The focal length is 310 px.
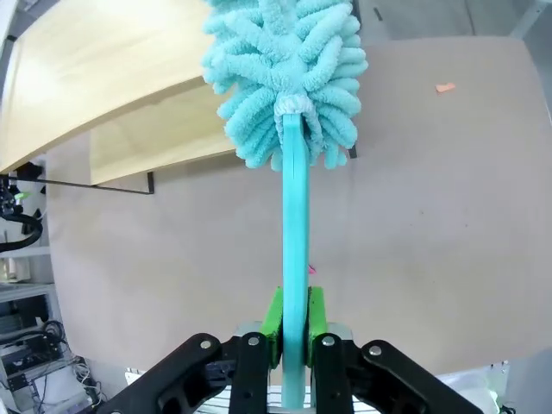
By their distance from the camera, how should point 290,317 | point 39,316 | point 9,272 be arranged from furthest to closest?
point 9,272
point 39,316
point 290,317

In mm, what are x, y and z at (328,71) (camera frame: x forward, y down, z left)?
(117, -58, -22)

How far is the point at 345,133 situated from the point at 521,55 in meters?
0.57

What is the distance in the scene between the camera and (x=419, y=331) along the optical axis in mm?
459

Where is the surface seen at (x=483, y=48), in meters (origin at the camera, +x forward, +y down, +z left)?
(0.418, -0.301, -0.379)

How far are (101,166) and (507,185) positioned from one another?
662 millimetres

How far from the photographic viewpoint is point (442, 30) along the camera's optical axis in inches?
46.53

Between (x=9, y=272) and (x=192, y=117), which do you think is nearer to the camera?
(x=192, y=117)

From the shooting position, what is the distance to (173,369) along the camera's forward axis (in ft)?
0.29

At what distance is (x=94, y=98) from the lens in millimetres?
213

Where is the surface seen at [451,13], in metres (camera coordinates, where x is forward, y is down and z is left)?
(1.162, -1.021, -0.896)

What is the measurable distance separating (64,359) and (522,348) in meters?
2.46

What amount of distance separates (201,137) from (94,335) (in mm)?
608

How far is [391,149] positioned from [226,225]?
1.022ft

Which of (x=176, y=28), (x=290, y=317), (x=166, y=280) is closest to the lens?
(x=290, y=317)

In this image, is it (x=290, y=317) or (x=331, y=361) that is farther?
(x=290, y=317)

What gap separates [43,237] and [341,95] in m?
2.46

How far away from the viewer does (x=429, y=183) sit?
456 millimetres

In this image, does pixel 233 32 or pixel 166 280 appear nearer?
pixel 233 32

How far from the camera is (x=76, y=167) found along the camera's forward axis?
66.3cm

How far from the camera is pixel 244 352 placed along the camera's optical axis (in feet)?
0.32

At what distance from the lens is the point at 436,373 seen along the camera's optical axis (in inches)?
17.59

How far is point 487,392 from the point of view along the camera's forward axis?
1.569 ft
